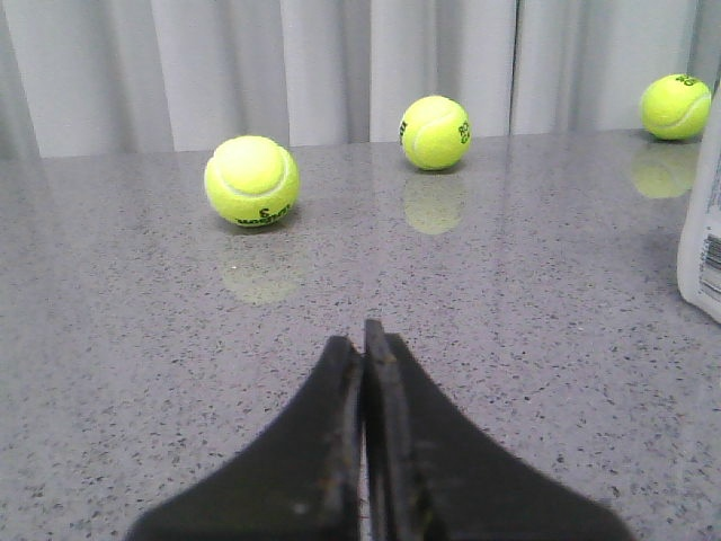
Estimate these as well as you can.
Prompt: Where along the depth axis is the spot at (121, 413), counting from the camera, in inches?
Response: 9.2

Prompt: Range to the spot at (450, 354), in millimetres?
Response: 258

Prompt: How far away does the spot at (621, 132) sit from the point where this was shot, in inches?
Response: 24.4

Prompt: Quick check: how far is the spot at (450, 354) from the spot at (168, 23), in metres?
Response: 0.500

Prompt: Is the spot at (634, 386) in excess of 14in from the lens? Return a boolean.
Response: false

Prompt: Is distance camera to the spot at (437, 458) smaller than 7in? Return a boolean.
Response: true

